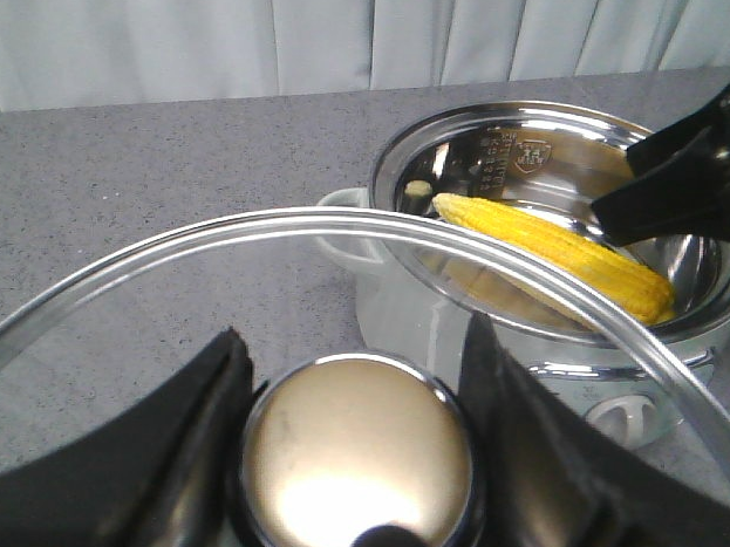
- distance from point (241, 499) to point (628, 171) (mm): 415
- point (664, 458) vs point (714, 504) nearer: point (714, 504)
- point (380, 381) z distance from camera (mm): 106
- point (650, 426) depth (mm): 319
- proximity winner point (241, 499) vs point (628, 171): point (241, 499)
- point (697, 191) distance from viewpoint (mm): 263
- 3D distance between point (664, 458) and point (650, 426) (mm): 83
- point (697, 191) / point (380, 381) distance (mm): 224
